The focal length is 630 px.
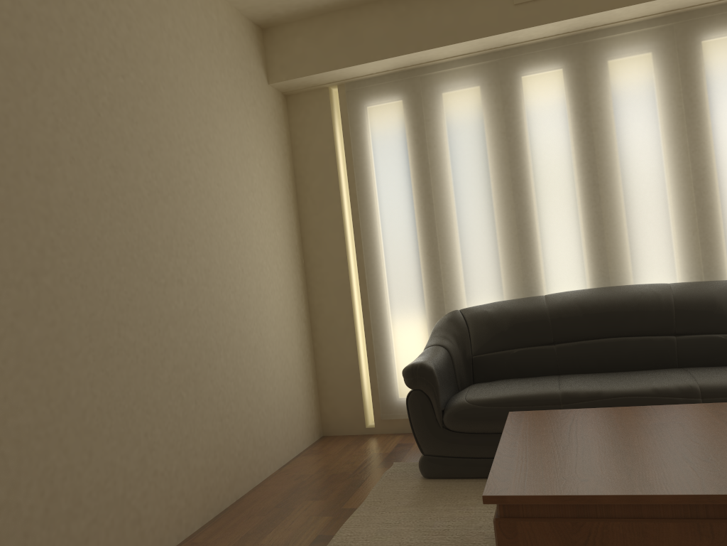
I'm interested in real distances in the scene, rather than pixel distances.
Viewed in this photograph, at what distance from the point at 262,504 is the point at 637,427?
1991 millimetres

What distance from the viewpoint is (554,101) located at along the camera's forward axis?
4204 mm

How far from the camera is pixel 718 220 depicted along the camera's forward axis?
3932mm

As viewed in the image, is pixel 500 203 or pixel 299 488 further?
pixel 500 203

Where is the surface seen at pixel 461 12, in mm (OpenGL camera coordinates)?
(640, 1692, -4095)

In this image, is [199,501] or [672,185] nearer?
[199,501]

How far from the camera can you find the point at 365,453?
13.6 feet

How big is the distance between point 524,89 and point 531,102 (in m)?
0.11

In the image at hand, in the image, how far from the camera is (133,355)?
2793mm

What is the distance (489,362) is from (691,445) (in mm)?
1900

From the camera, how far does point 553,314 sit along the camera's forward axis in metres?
3.85

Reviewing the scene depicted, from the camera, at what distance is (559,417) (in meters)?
2.59

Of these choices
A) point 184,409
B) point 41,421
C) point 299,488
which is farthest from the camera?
point 299,488

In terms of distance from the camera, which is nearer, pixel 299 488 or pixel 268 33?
pixel 299 488

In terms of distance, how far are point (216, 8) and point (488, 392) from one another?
2.82 m

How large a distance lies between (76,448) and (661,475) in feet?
6.73

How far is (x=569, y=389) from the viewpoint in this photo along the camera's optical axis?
3.27m

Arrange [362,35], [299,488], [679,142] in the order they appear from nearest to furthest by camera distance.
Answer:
1. [299,488]
2. [679,142]
3. [362,35]

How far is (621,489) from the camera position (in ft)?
5.67

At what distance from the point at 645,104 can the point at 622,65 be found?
299mm

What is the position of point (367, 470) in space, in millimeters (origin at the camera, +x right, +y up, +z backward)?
(23, -1182, -3776)

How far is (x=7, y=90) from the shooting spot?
229 cm

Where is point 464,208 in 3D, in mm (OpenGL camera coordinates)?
(706, 448, -4394)
